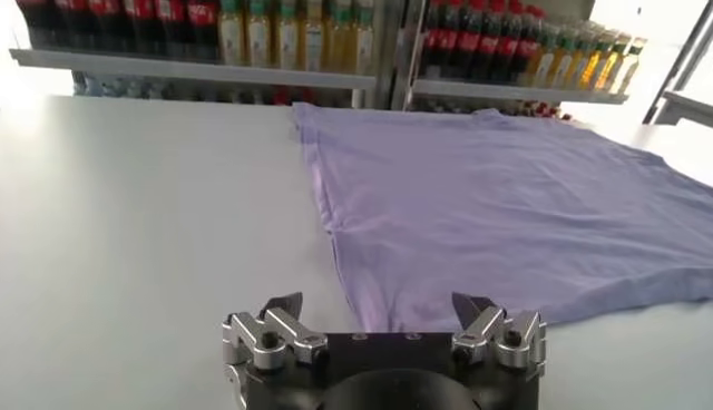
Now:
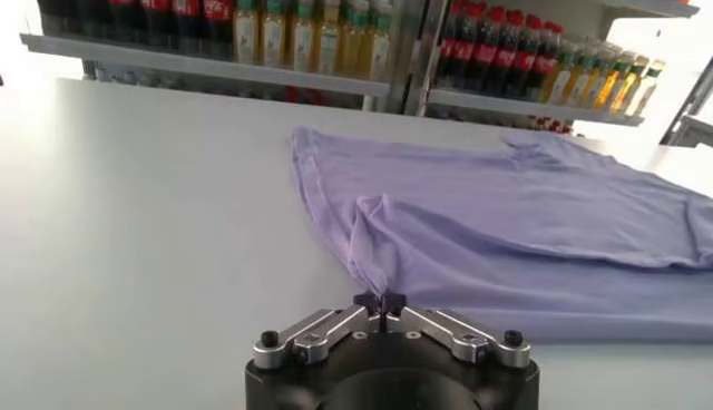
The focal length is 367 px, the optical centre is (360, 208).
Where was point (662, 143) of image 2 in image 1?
[645, 121]
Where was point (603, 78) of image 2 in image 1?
[586, 58]
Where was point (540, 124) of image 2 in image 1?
[528, 107]
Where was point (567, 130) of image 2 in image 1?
[554, 112]
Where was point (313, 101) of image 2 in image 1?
[302, 98]
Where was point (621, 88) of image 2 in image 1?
[604, 67]
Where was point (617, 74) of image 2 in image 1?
[600, 53]
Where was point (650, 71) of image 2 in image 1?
[631, 49]
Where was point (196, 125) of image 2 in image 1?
[189, 132]
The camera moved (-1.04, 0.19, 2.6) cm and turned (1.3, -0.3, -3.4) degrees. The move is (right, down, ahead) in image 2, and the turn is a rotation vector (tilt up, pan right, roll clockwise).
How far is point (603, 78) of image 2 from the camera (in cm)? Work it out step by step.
Match in image 1: (586, 58)
Lens distortion: small
With the camera's turn undone = (586, 58) rotated by (-1.3, 0.3, 3.4) degrees = (595, 81)
Shift in x = 595 − 603 = -8 px, too small to triangulate
Depth ≈ 119.7 cm
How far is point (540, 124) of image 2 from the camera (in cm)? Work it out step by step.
Match in image 1: (528, 107)
Lens distortion: small
With the camera's turn undone = (528, 107) rotated by (-1.3, 0.3, 3.4) degrees = (535, 126)
Shift in x = 535 − 540 = -5 px, too small to triangulate
Depth ≈ 145.1 cm
